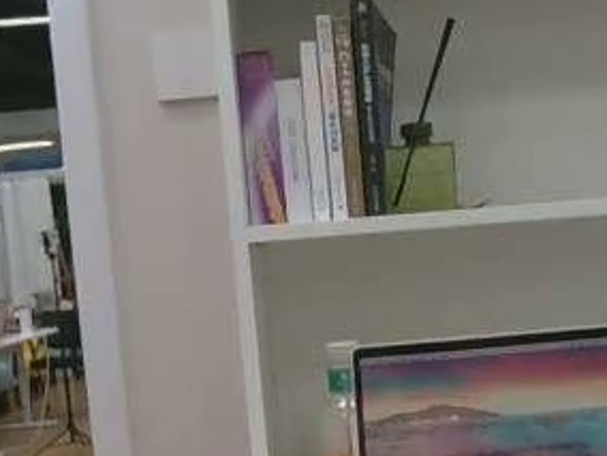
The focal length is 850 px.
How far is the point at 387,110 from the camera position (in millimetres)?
1136

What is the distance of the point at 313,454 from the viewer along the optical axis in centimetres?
117.5

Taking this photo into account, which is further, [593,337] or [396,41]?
[396,41]

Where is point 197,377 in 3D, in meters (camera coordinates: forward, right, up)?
(1.189, -0.150, -0.214)

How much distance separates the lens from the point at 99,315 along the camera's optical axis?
1.188 meters

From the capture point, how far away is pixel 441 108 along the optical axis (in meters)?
1.187

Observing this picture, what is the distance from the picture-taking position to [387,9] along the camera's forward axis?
3.909 feet

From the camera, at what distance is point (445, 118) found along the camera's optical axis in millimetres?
1187

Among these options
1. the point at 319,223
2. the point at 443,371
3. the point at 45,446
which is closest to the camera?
the point at 443,371

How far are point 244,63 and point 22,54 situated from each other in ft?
21.419

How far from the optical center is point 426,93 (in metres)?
1.086

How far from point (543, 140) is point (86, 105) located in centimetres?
63.7

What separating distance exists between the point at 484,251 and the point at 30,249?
18.901 feet

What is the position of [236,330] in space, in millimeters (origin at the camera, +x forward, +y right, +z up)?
(1192, -95, -147)

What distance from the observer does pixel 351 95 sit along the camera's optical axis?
1.002 metres

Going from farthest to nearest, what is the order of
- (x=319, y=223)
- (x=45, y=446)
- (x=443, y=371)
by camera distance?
(x=45, y=446) > (x=319, y=223) > (x=443, y=371)

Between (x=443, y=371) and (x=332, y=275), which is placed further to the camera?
(x=332, y=275)

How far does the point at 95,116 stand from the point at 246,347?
443 mm

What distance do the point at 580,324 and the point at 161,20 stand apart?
72.5cm

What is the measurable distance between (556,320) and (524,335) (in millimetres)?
363

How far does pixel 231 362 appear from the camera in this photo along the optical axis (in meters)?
1.187

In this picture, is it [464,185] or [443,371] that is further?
[464,185]

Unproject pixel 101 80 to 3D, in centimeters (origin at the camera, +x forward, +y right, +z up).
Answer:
(120.7, -27.8, 20.1)
